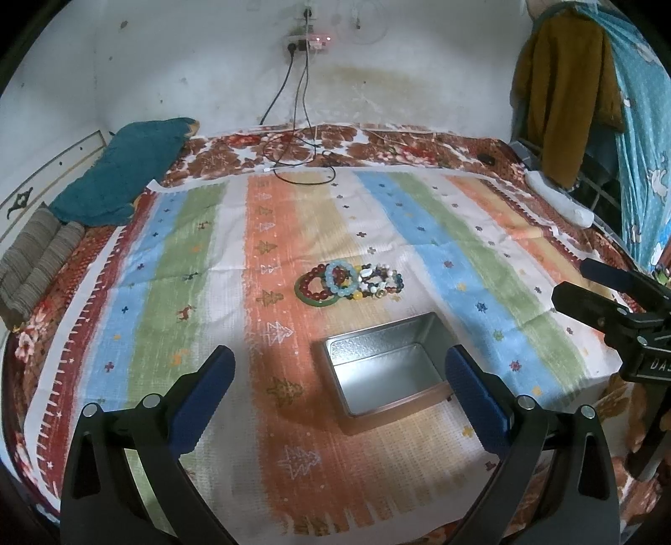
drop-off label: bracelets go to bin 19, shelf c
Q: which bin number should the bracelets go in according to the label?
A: bin 19
Q: Taking depth into account, what's the distance between the open tin located at (388, 369) and the bed located at (377, 218)?
A: Somewhere around 356 mm.
Q: How far away from the viewer does the surface at (336, 106) sit?
A: It's about 908 mm away.
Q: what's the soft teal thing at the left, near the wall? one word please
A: pillow
Q: What's the depth of the bed located at (377, 218) in this frame?
A: It's about 557 mm away.
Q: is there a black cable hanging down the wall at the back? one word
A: yes
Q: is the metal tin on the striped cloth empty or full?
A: the metal tin is empty.
Q: What's the camera depth reading for the open tin located at (388, 369)?
A: 297 mm from the camera.
